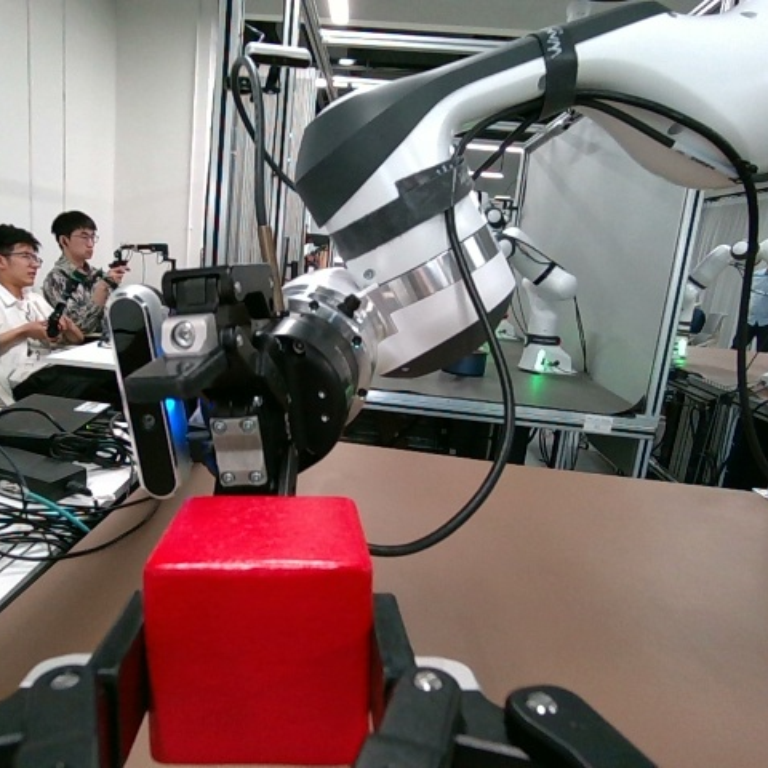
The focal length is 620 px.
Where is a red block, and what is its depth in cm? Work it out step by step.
Pixel: (258, 616)
Edges: (144, 630), (370, 630)
Span in pixels = 370 - 144 = 226 px
True span: about 5.0 cm
Distance = focal length * true span / span in pixels = 620 * 5.0 / 226 = 13.7 cm
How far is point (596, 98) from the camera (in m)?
0.36
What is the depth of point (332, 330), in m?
0.34
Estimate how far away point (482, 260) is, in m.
0.36
